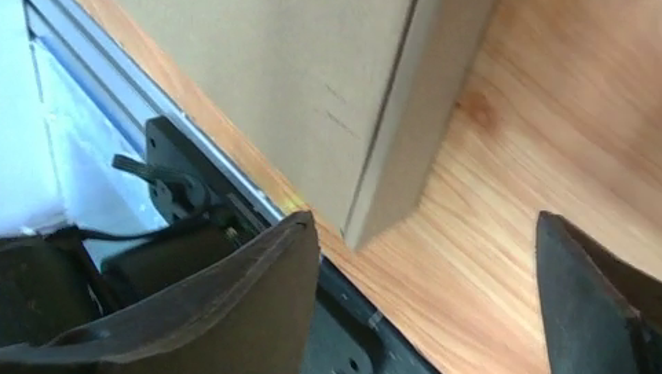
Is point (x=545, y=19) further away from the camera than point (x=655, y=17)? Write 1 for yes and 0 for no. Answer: 1
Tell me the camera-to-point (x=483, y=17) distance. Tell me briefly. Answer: Somewhere near 0.157 m.
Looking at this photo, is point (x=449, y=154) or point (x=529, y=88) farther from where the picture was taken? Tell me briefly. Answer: Point (x=449, y=154) is the farther one.
